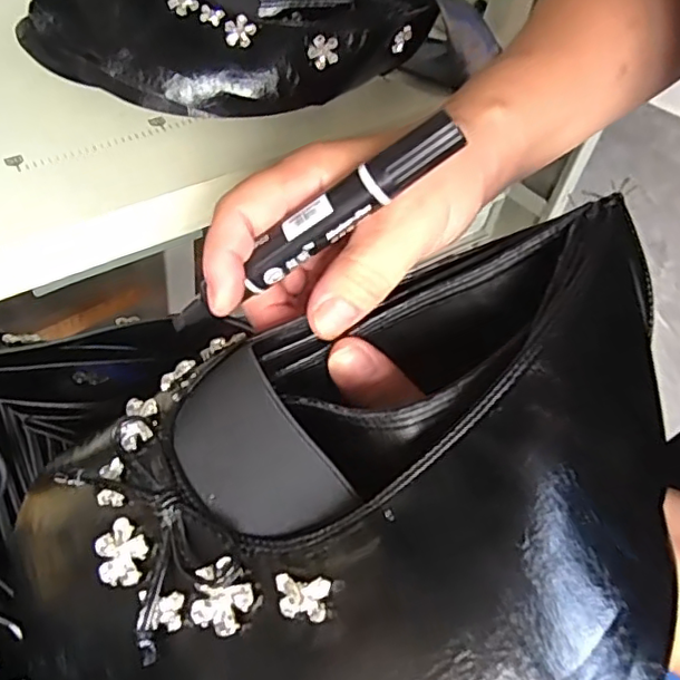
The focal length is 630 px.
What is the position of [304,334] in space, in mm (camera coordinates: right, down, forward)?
(-16, -4, 249)

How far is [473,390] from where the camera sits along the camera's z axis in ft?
0.676

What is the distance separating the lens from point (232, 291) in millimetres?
229

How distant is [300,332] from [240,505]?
0.070 m

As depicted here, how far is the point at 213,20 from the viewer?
378 millimetres

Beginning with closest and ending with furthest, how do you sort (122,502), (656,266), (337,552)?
(337,552) → (122,502) → (656,266)

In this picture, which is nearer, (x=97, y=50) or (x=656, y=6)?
(x=656, y=6)

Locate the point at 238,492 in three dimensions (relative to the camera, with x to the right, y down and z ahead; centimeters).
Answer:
(-3.5, 4.8, 21.2)

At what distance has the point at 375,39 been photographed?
16.12 inches

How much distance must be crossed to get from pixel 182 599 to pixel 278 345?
92 mm

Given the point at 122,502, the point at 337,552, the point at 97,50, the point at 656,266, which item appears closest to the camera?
the point at 337,552

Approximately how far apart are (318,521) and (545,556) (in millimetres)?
64

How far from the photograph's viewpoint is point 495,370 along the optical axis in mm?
207

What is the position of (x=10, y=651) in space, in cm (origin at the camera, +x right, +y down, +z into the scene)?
(-14.4, 13.2, 27.6)

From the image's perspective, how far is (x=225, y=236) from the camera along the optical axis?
0.745ft

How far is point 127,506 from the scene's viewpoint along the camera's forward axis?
8.67 inches

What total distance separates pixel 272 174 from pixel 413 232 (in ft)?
0.187

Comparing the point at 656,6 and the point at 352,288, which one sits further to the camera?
the point at 656,6

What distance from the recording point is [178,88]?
394 mm

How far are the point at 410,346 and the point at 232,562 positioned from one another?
10.2 centimetres

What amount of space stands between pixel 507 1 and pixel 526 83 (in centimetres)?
29.3

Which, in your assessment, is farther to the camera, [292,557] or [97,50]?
[97,50]

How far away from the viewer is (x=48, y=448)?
30.2 cm
